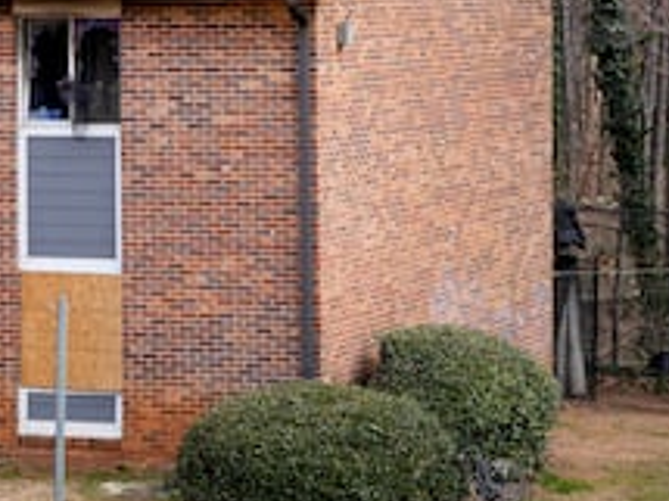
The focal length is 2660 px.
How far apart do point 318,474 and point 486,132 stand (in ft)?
26.5

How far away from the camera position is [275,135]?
23980mm

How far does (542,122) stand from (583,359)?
328cm

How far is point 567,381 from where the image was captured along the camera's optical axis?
105ft

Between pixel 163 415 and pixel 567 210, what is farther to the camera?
pixel 567 210

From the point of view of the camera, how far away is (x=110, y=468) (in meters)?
24.5

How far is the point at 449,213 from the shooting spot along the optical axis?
2773 cm

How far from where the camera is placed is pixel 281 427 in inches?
865

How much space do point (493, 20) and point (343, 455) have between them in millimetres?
8274

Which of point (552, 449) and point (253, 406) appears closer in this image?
point (253, 406)

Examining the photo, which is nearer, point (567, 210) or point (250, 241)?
point (250, 241)

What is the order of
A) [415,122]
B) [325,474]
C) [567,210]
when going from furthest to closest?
[567,210] > [415,122] > [325,474]

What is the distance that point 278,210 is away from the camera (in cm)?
2401

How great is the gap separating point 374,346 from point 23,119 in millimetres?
3958

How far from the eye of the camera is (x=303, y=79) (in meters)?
23.8

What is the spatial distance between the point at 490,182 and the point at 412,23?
3.16 m

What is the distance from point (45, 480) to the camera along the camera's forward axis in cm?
2388

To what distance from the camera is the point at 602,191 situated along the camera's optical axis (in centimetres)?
5142

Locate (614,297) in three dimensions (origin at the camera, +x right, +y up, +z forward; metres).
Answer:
(3.56, -0.59, 34.06)

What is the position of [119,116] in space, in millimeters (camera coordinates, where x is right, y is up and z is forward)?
(-1972, 1229, 24359)

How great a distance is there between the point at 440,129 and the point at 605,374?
7.81m

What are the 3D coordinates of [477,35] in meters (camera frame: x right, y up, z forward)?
(1.52, 2.29, 28.35)

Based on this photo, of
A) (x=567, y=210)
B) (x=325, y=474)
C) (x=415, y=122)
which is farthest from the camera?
(x=567, y=210)
